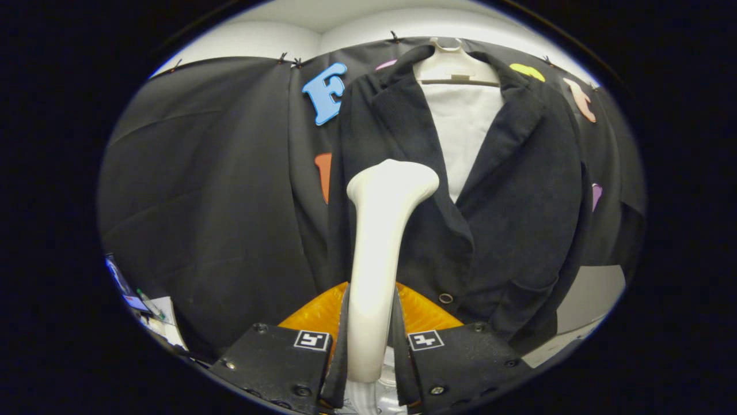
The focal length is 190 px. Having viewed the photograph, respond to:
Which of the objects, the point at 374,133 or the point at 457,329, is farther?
the point at 374,133

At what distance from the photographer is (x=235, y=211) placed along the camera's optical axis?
2.057ft

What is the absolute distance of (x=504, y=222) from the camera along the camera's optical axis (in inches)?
7.68

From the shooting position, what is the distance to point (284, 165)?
2.643 feet

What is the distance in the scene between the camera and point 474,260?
221 millimetres

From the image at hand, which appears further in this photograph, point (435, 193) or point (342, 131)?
point (342, 131)

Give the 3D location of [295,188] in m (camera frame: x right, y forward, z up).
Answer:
(-0.383, 0.849, 0.126)

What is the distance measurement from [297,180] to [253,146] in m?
0.295

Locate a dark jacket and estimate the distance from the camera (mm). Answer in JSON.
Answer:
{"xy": [506, 195], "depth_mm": 187}

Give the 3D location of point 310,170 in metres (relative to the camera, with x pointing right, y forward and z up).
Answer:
(-0.296, 0.809, 0.214)

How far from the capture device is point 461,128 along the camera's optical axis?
0.642 ft

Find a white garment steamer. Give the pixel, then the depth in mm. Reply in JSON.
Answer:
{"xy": [383, 230], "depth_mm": 131}

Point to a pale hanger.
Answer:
(455, 66)

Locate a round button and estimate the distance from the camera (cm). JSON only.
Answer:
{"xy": [446, 298], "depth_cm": 24.2}

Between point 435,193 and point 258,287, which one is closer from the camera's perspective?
point 435,193

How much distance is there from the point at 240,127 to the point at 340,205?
27.58 inches

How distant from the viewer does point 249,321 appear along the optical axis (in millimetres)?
635

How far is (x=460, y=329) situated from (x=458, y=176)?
0.663 ft

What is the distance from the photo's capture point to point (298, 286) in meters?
0.922

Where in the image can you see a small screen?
[138,302]

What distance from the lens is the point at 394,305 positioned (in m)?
0.105

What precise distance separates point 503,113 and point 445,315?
24.4cm
